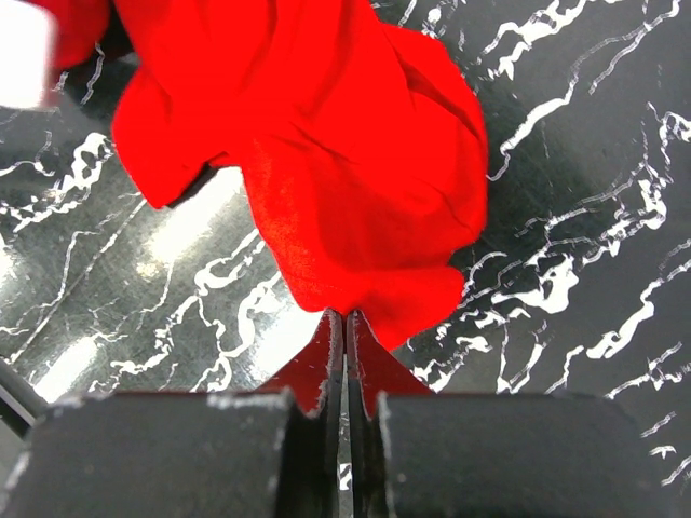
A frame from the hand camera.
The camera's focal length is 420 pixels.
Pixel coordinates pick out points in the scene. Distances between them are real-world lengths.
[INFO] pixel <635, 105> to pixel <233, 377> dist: 331 millimeters.
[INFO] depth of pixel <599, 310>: 280 millimeters.
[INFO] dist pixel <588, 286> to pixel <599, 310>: 18 millimeters.
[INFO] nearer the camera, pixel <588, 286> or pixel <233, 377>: Pixel <588, 286>.
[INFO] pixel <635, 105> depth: 261 millimeters.
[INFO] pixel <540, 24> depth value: 262 millimeters.
